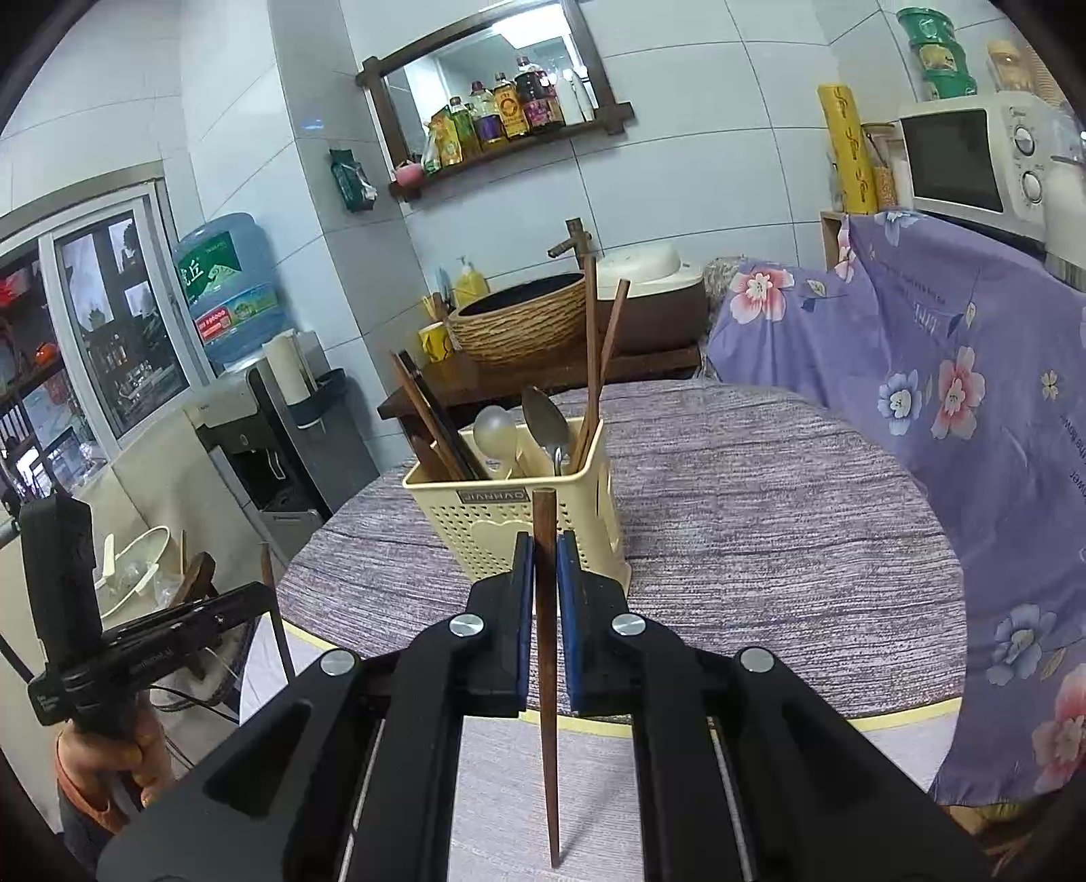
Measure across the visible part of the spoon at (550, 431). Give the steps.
Physical size ≈ 5.7 cm
Edge pixels: (525, 387), (565, 456)
Size in pixels = √((565 - 525)² + (456 - 387)²) = 80 px
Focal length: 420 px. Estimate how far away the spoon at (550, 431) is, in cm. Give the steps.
Depth = focal length × physical size / size in pixels = 420 × 5.7 / 80 = 29.9 cm
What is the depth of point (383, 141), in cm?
103.8
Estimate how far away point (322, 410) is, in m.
0.92
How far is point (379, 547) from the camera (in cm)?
49.4
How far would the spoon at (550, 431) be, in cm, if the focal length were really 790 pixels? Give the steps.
Depth = focal length × physical size / size in pixels = 790 × 5.7 / 80 = 56.3 cm
